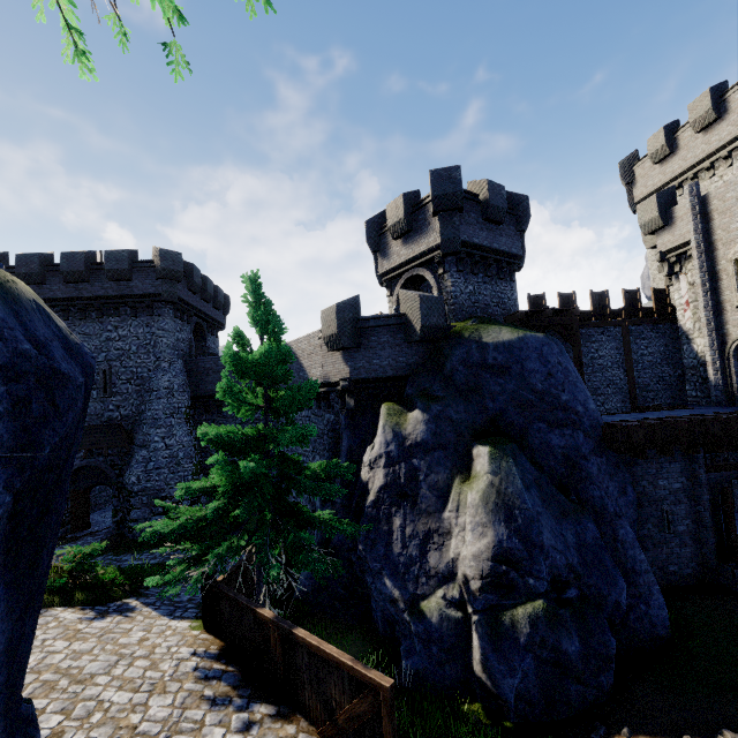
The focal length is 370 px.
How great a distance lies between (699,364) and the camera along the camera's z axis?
19281 mm

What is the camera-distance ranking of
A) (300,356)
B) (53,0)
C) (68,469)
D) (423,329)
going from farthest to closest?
1. (300,356)
2. (423,329)
3. (53,0)
4. (68,469)

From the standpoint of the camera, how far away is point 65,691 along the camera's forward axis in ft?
23.4

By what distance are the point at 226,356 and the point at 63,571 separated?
8618mm

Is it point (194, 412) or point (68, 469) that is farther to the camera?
point (194, 412)

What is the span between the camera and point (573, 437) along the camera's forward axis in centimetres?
1276

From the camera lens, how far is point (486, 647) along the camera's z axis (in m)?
9.22

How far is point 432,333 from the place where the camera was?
1481 cm

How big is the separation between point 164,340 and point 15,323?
2417 cm

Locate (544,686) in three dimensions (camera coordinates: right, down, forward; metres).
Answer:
(4.14, 7.48, 8.69)

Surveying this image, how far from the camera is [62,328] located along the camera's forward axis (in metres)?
2.40

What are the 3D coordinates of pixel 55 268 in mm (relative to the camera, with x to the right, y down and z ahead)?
(-19130, -6165, 22547)

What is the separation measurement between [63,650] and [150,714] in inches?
123

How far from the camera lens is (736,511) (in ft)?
57.4

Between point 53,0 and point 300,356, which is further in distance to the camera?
point 300,356

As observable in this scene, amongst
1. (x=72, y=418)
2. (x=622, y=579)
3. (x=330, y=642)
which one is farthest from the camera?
(x=330, y=642)

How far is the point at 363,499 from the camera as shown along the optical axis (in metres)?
12.7

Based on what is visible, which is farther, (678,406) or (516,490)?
(678,406)

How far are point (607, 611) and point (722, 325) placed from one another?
52.9 feet

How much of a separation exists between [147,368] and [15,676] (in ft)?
77.5

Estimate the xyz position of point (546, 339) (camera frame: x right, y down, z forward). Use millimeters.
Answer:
(6959, -1156, 14508)

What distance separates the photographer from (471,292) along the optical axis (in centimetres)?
1734

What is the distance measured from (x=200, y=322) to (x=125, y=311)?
5.79 metres
